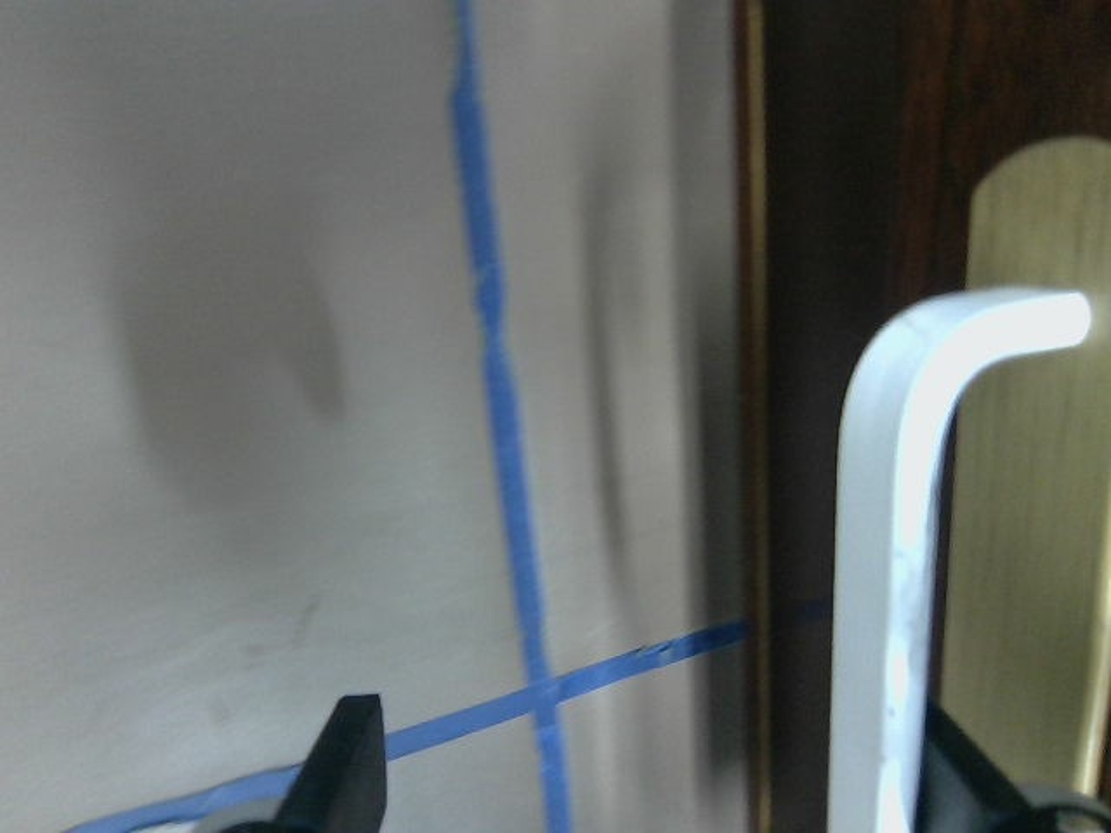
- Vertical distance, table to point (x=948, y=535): 116mm
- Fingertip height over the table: 108mm
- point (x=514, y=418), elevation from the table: 0mm
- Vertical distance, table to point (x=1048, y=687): 141mm
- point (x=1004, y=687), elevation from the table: 132mm
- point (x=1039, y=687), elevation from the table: 139mm
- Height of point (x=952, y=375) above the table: 134mm
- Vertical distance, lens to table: 236mm
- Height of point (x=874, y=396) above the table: 125mm
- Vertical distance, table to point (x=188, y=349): 0mm
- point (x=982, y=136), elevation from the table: 92mm
